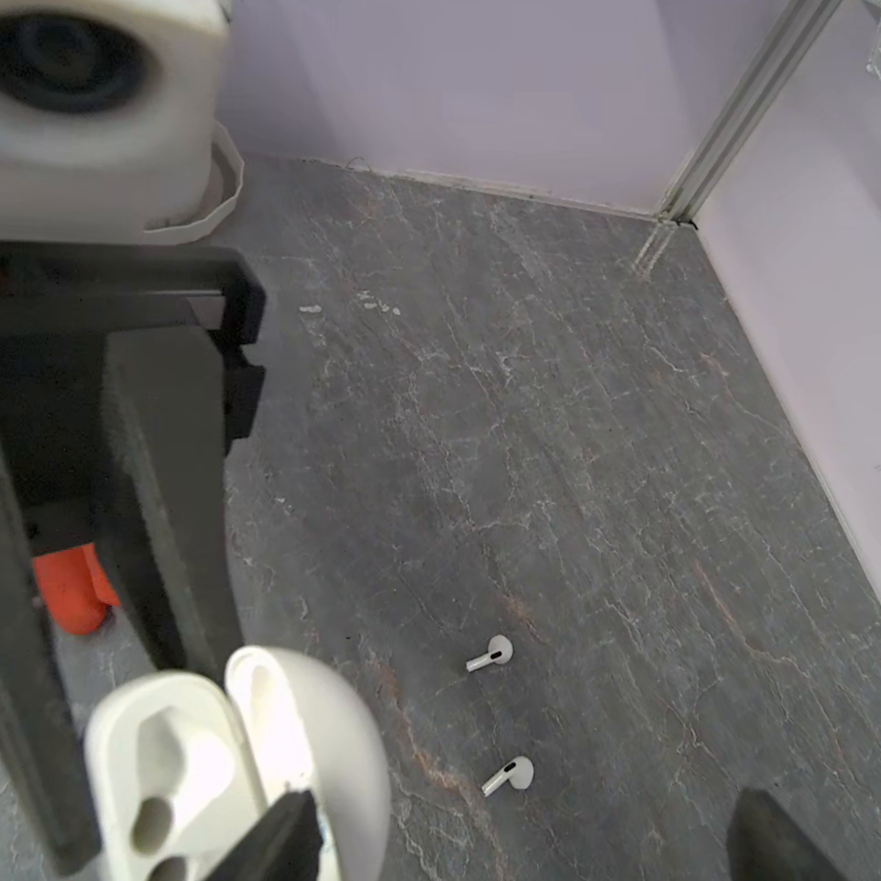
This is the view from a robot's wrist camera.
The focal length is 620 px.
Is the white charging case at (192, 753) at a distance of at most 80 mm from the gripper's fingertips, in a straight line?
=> yes
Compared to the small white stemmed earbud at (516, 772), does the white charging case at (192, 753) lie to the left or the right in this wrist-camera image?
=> left
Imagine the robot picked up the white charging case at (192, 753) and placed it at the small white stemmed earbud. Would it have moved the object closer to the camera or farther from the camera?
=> farther
